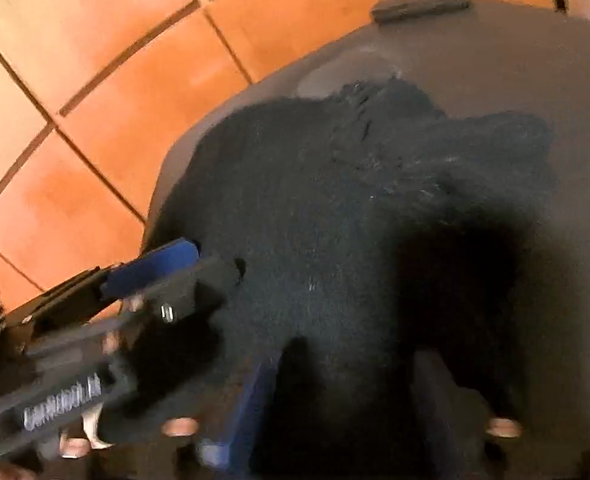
Tell me the distance from the viewpoint to the point at (586, 101).
Answer:
19.7 centimeters.
Tell me the distance from the viewpoint to the point at (116, 339).
Answer:
11.5 centimeters.
Tell me the distance from the viewpoint to the point at (568, 227).
Answer:
14.9 centimeters.
Tell me the distance from the viewpoint to the point at (272, 52).
Answer:
67.9 centimeters.
Tell me the distance from the viewpoint to the point at (487, 102).
Answer:
25.1 centimeters.
Tell me the distance from the viewpoint to the point at (121, 121).
Answer:
65.8 centimeters.
